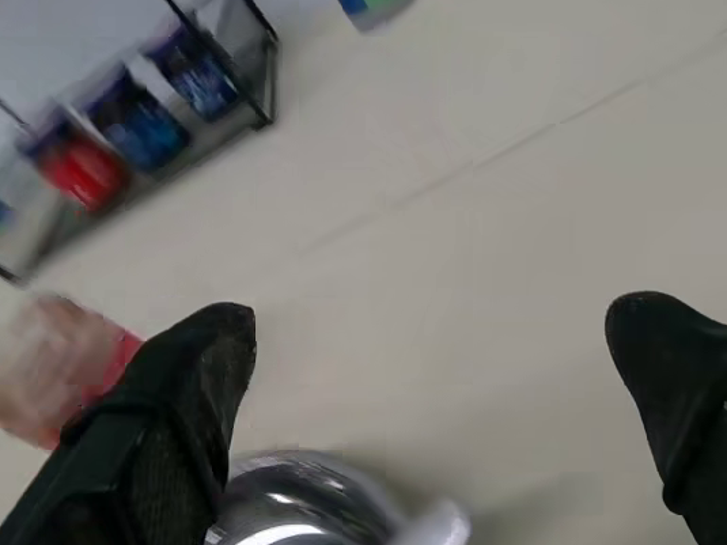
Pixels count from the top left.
Q1. Tell me whether point (150, 110) is closer to the camera than point (659, 75).
A1. no

Q2. Tell me whether point (681, 108) is closer to the camera than point (701, 510).
A2. no

Q3. How far from the camera would you say point (205, 487) is, in centimetres?
A3. 7.4 cm

Q4. For this image, determine the depth of point (155, 368). (Unit: centimetres)
A4. 7.2 cm

Q5. I want to know how far point (659, 75) is from point (228, 351). (Unit: centimetres)
A5. 24.8 cm

